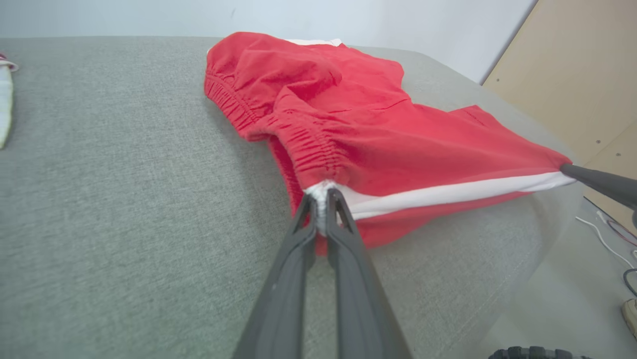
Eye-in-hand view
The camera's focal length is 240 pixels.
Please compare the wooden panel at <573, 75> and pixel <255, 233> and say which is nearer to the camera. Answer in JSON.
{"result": "pixel <255, 233>"}

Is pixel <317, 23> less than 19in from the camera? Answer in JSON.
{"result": false}

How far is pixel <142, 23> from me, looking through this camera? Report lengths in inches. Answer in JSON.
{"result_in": 17.1}

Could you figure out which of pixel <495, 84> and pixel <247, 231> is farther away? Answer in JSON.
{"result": "pixel <495, 84>"}

